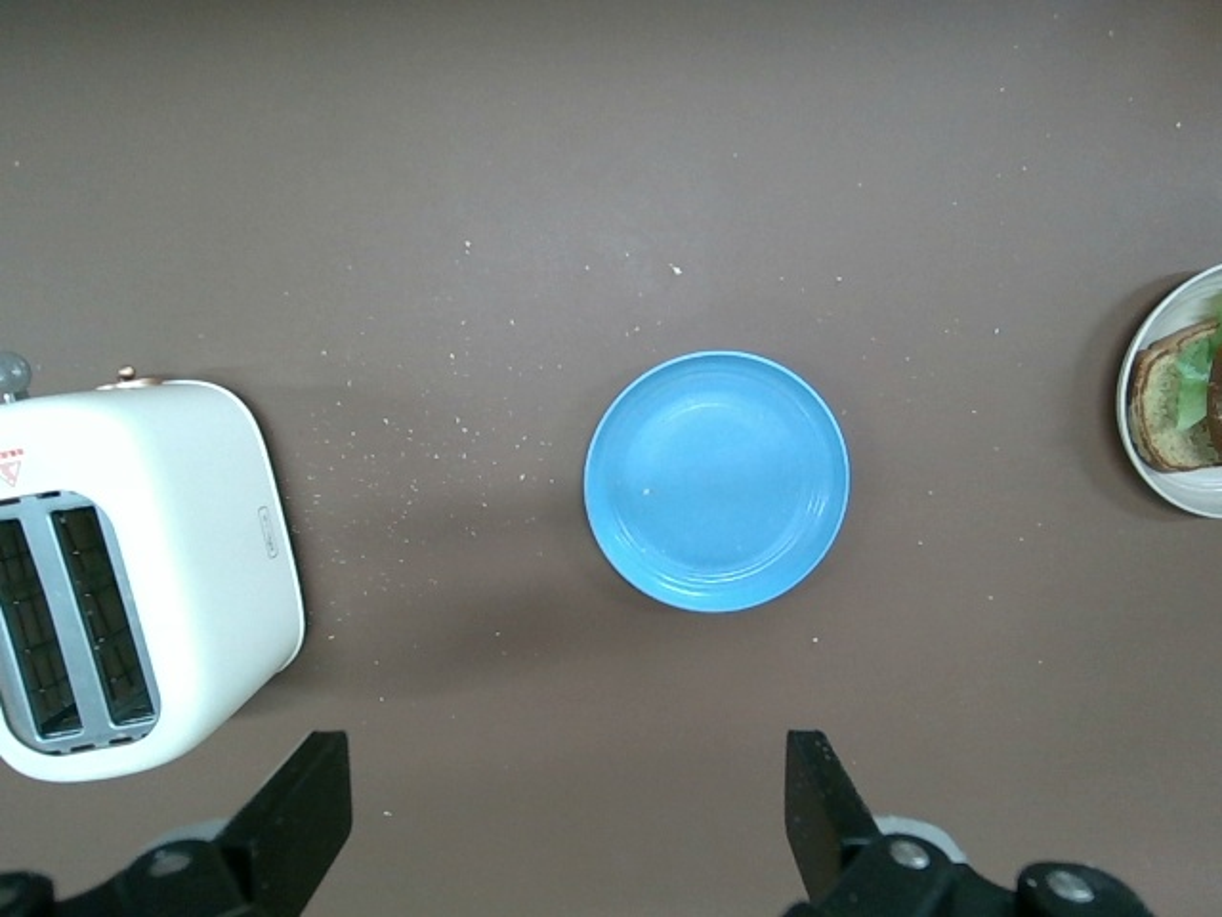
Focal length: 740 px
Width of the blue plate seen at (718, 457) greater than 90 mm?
yep

